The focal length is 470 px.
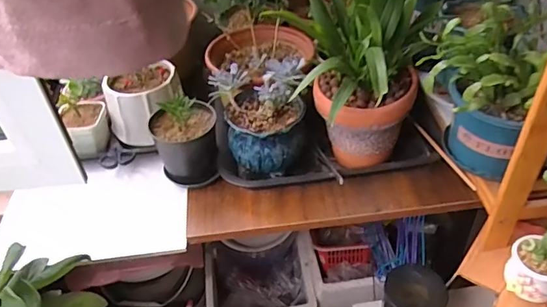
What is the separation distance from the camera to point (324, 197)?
737 millimetres

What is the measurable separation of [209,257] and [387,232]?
52.0 centimetres

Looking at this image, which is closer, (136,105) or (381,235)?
(136,105)

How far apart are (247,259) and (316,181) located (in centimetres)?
72.6

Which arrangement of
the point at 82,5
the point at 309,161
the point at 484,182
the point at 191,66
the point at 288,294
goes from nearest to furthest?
the point at 82,5 → the point at 484,182 → the point at 309,161 → the point at 191,66 → the point at 288,294

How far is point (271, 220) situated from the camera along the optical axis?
72.3cm

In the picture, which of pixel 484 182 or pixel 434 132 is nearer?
pixel 484 182

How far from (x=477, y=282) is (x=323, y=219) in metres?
0.230

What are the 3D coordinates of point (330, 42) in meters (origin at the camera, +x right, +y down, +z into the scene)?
(0.079, -0.152, 0.641)

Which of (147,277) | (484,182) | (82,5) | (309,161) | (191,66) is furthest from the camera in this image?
(147,277)

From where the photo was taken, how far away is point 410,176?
2.512 feet

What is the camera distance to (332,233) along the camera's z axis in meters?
1.377

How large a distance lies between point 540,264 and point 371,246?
772mm

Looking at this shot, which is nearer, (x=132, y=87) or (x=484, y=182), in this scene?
(x=484, y=182)

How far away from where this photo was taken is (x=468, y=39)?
1.807 feet

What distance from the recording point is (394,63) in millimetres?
642

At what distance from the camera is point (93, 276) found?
3.711 ft

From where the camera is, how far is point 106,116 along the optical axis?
854 mm

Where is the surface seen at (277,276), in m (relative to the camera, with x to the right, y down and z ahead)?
(0.013, 0.370, 1.399)

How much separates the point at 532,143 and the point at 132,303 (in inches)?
43.14

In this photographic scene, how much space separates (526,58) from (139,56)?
1.842 ft

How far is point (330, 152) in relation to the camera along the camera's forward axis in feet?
2.609

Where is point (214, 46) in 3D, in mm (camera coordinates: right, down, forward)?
(-107, -193, 844)
